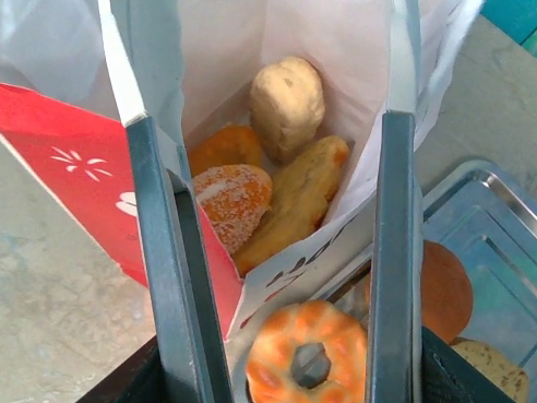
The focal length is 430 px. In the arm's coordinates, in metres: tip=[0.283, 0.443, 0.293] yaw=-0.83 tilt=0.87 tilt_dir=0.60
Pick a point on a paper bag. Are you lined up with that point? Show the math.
Paper bag: pixel (59, 152)
Going straight down, the gripper lands at: (241, 365)
Gap right in the picture ≈ -0.075 m
Gap up in the picture ≈ 0.066 m
Picture right, in the arm's axes = (cos(yaw), sin(yaw)) = (cos(-0.83), sin(-0.83)) = (0.675, -0.738)
Picture up, in the arm's axes = (-sin(yaw), cos(yaw)) = (0.738, 0.675)
Move = gap right × picture right + gap up × picture up = -0.075 × (0.675, -0.738) + 0.066 × (0.738, 0.675) = (-0.002, 0.100) m
Target = tip + move = (0.283, 0.443) + (-0.002, 0.100) = (0.281, 0.543) m
Distance to move = √((-0.002)² + 0.100²) = 0.100 m
Lined up (within 0.02 m)? 0.100 ≥ 0.02, so no
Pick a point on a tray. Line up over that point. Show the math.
Tray: pixel (533, 260)
Going straight down, the gripper lands at: (241, 365)
Gap right in the picture ≈ 0.288 m
Gap up in the picture ≈ 0.097 m
Picture right, in the arm's axes = (cos(yaw), sin(yaw)) = (cos(-0.83), sin(-0.83)) = (0.675, -0.738)
Picture up, in the arm's axes = (-sin(yaw), cos(yaw)) = (0.738, 0.675)
Move = gap right × picture right + gap up × picture up = 0.288 × (0.675, -0.738) + 0.097 × (0.738, 0.675) = (0.266, -0.147) m
Target = tip + move = (0.283, 0.443) + (0.266, -0.147) = (0.549, 0.296) m
Distance to move = √(0.266² + (-0.147)²) = 0.304 m
Lined up before the move (within 0.02 m)? 0.304 ≥ 0.02, so no
